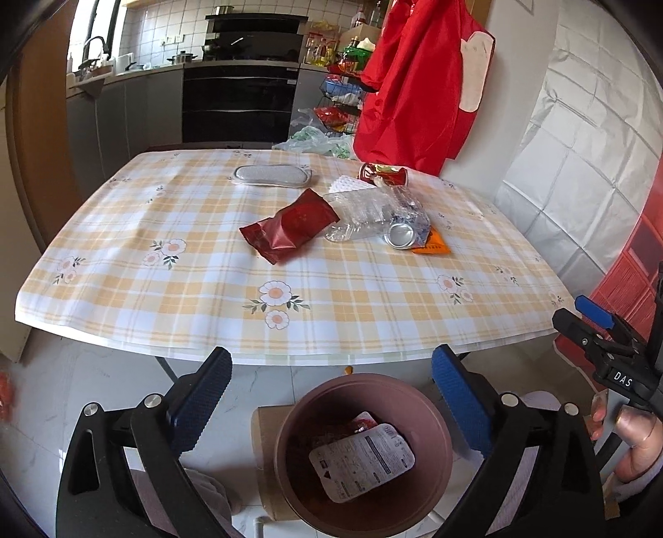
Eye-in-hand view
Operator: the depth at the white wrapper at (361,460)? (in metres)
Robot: The estimated depth of the white wrapper at (361,460) from the camera is 0.33 metres.
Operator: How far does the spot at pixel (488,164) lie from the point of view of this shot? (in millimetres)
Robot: The range from the camera to the spot at pixel (488,164) is 728 millimetres.
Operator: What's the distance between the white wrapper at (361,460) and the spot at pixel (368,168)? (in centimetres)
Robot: The white wrapper at (361,460) and the spot at pixel (368,168) sit about 53 centimetres from each other.
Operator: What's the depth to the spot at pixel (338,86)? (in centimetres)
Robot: The spot at pixel (338,86) appears at a camera distance of 115 centimetres.
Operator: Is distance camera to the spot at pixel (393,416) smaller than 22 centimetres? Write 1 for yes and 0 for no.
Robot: 0
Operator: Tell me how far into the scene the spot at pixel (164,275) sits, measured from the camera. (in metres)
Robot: The z-distance from the camera to the spot at pixel (164,275) is 0.28 metres.
